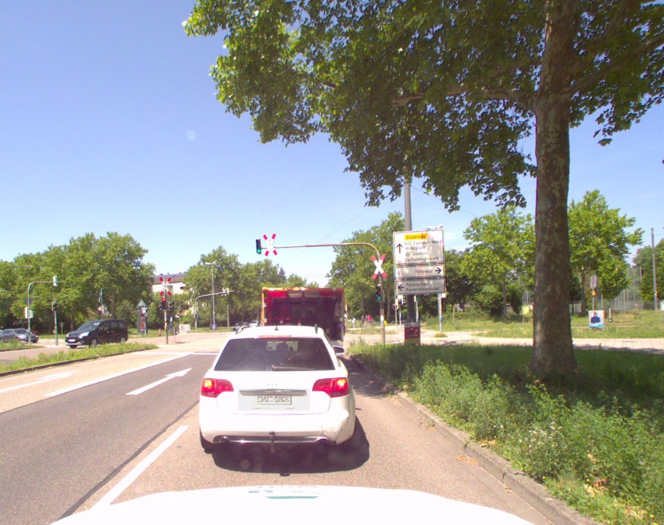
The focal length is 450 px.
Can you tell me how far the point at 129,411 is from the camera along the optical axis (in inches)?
271

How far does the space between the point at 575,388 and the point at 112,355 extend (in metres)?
17.9

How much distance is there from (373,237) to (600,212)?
1191 inches

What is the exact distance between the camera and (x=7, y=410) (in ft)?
22.6

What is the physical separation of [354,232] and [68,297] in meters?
46.1

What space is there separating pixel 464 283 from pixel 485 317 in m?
5.43

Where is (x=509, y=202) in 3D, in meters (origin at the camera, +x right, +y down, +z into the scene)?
(3.88, -1.25, 10.84)

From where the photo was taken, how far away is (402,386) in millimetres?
8590

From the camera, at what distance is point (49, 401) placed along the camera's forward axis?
25.8 feet

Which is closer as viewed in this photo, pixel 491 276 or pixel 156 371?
pixel 156 371

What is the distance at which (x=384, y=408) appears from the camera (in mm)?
7325

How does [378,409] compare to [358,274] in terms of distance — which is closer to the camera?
[378,409]

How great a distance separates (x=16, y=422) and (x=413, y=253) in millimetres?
15489

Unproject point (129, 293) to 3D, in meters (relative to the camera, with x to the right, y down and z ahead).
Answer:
(-33.78, 5.04, 70.24)

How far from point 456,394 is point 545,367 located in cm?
308

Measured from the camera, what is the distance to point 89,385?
10.0 metres

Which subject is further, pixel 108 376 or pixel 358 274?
pixel 358 274

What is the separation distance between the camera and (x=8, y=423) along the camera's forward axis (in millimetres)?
6077

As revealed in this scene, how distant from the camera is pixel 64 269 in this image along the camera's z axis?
6469cm

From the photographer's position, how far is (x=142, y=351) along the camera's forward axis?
21.9m

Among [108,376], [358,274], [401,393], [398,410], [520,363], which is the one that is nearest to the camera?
[398,410]

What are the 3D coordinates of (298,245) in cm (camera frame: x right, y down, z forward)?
(-206, -85, 2558)

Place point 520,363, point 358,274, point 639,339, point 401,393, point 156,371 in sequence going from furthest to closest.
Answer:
point 358,274, point 639,339, point 156,371, point 520,363, point 401,393
